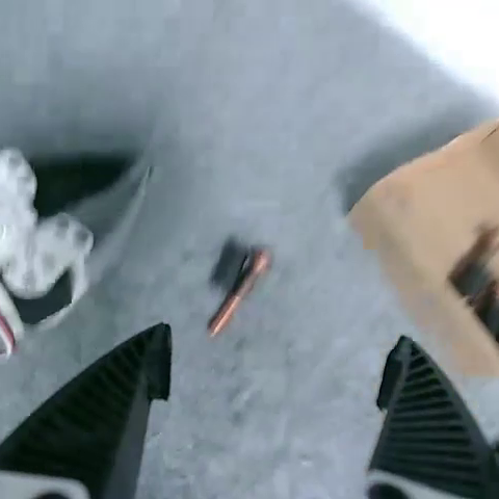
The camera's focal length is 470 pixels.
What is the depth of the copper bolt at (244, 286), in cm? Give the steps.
Physical size ≈ 7.9 cm
Edge pixels: (211, 336), (268, 251)
Apparent size = √((268 - 211)² + (336 - 251)²) = 102 px
Depth = focal length × physical size / apparent size = 470 × 7.9 / 102 = 36.4 cm
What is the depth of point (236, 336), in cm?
33.9
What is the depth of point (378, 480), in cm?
7.6
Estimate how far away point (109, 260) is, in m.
0.352
